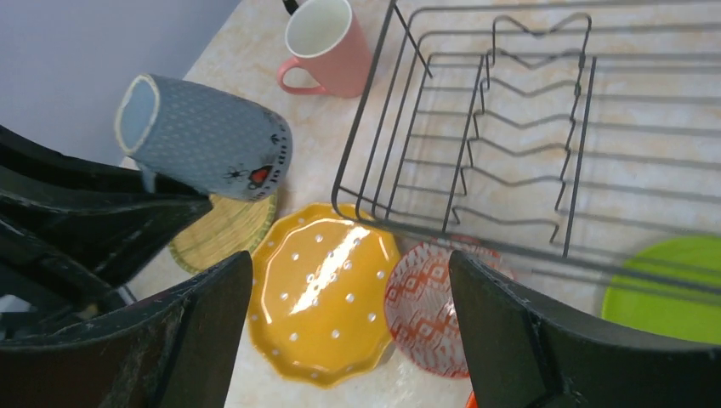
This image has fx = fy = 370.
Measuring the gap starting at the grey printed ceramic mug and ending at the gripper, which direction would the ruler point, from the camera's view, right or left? right
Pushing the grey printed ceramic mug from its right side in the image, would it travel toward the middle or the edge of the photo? the edge
